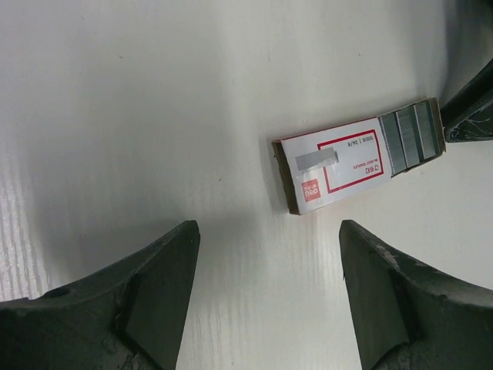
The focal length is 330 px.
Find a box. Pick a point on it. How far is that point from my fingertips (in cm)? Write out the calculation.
Where the fingertips would meet: at (268, 228), depth ≈ 14.9 cm
Box: at (338, 161), depth ≈ 17.9 cm
Ahead = object depth - fingertip depth = 17.9 - 14.9 = 3.0 cm
Right of the fingertips ≈ 3.7 cm
Down from the fingertips ≈ -3.2 cm
Total distance = sqrt(ahead^2 + right^2 + down^2) = sqrt(3.0^2 + 3.7^2 + (-3.2)^2) = 5.7 cm
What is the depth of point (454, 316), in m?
0.057
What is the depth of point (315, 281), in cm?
18.4
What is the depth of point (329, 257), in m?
0.189
